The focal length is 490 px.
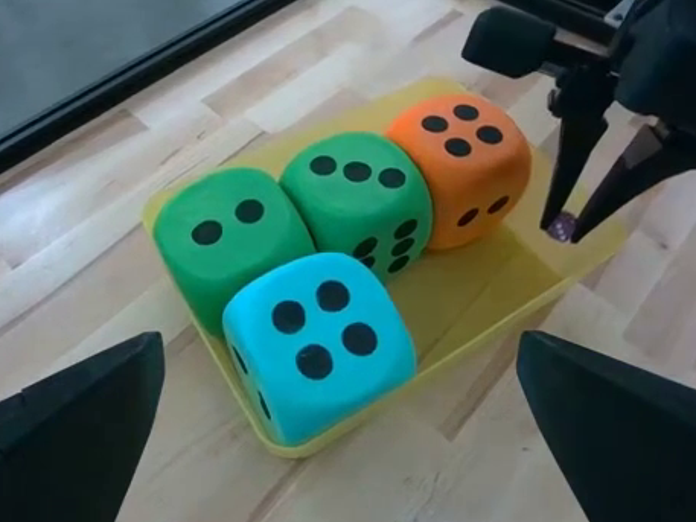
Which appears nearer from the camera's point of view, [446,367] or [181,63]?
[446,367]

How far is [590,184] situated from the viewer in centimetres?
42.1

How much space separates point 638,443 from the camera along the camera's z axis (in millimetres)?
79

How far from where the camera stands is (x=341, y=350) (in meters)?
0.235

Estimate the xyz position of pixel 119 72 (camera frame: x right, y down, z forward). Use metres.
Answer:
(-0.216, -0.178, 0.444)

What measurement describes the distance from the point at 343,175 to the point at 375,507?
0.193 meters

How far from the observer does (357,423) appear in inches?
11.95

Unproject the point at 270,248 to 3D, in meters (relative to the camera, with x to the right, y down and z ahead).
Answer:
(-0.043, -0.007, 0.268)

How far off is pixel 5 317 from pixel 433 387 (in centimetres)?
29.6

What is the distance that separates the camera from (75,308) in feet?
1.082

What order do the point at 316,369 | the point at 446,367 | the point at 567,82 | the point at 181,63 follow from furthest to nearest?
the point at 181,63 > the point at 446,367 > the point at 567,82 > the point at 316,369

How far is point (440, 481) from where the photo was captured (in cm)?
29.0

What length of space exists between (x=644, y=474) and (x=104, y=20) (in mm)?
2495

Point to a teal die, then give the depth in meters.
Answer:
[316,335], 0.236 meters

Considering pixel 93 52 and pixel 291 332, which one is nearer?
pixel 291 332

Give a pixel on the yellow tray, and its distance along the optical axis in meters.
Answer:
[524,312], 0.345 meters

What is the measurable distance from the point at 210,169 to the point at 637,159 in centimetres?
29.9

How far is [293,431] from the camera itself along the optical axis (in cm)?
22.3

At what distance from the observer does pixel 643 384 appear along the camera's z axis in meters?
0.083
